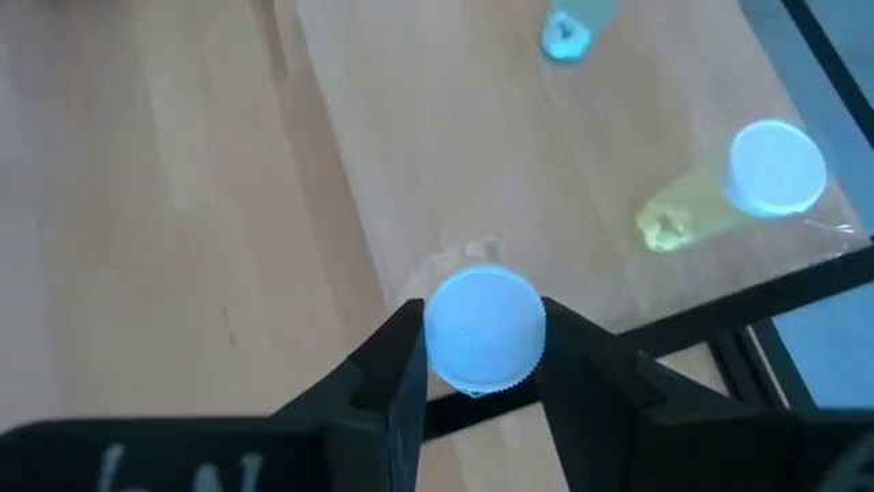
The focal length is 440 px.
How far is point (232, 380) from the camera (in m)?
0.299
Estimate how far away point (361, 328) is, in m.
0.309
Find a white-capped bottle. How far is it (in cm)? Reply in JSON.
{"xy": [484, 325], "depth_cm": 9.2}
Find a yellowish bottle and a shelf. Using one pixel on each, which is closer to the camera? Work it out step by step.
Yellowish bottle: at (739, 192), depth ≈ 11.9 cm
Shelf: at (451, 151), depth ≈ 18.3 cm
Comparison: 11.9 < 18.3
Closer to the camera: yellowish bottle
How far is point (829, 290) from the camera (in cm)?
15.3
